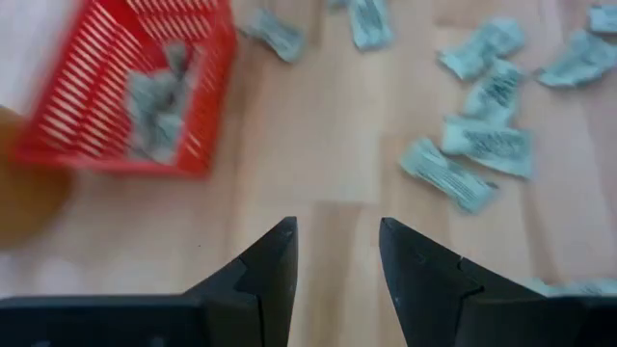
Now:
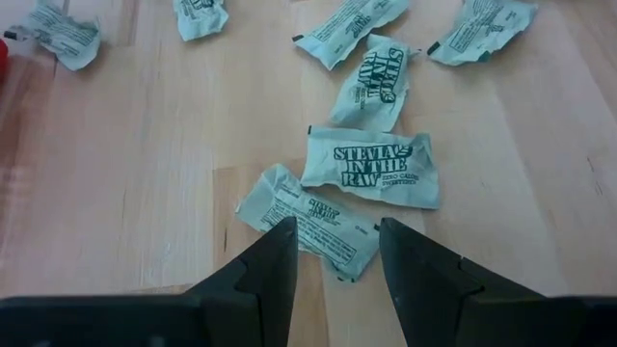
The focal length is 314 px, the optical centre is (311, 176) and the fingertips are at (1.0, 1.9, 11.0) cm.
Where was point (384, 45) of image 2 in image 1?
[504, 67]
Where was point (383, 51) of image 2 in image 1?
[503, 71]
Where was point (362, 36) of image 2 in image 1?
[488, 58]
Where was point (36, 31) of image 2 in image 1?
[261, 31]
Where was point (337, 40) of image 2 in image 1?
[469, 59]
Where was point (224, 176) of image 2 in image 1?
[386, 140]
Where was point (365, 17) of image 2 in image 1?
[492, 45]
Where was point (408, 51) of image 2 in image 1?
[520, 72]
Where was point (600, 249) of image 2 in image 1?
out of view
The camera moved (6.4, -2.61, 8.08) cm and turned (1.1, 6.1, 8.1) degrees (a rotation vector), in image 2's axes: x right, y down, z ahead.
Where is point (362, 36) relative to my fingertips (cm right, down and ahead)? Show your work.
In image 1: (488, 58)
Lens distortion: small
With the camera's turn undone = (488, 58) rotated by (-1.1, -6.1, -8.1) degrees = (429, 50)
Shift in x = 429 − 362 = 67 px
Pixels from centre = 429 − 311 = 118 px
Depth = (focal length × move right − pixels from centre × move ahead) / shift = (314 × 6.4 − 118 × 8.08) / 67 = (2009.6 − 953.44) / 67 = 1056.16 / 67 = 15.8 cm
Right of the camera = (x − centre x) × depth / focal length = (362 − 311) × 15.8 / 314 = 2.6 cm
Down from the camera = (y − centre y) × depth / focal length = (36 − 176) × 15.8 / 314 = -7.0 cm
From the fingertips = (right, down, depth) − fingertips = (2.6, -7.0, 15.8) − (1.0, 1.9, 11.0) = (1.6, -8.9, 4.8) cm
Between the fingers? no
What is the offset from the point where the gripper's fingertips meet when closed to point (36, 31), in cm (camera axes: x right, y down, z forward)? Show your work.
In image 1: (261, 31)
Lens distortion: small
With the camera's turn undone = (261, 31) rotated by (-1.1, -6.1, -8.1) degrees = (207, 46)
Shift in x = 207 − 36 = 171 px
Pixels from centre = 207 − 311 = -104 px
Depth = (focal length × move right − pixels from centre × move ahead) / shift = (314 × 6.4 − (-104) × 8.08) / 171 = (2009.6 − (-840.32)) / 171 = 2849.92 / 171 = 16.7 cm
Right of the camera ≈ -14.8 cm
Down from the camera ≈ -7.8 cm
From the fingertips = (right, down, depth) − fingertips = (-14.8, -7.8, 16.7) − (1.0, 1.9, 11.0) = (-15.8, -9.7, 5.7) cm
Between the fingers? no
